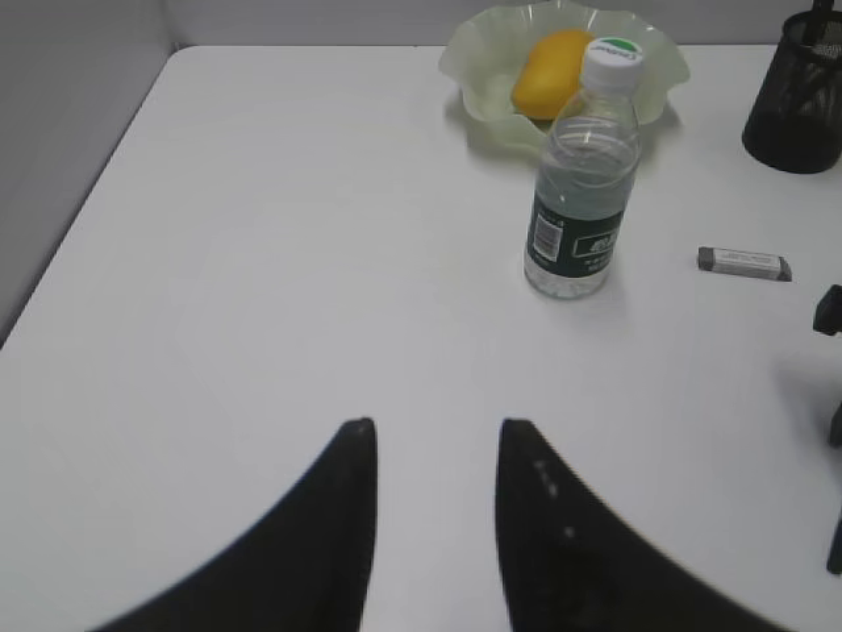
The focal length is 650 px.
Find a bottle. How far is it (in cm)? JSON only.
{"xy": [592, 154], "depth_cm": 36.9}
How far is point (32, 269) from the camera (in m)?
0.469
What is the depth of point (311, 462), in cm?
37.5
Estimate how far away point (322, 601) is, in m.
0.069
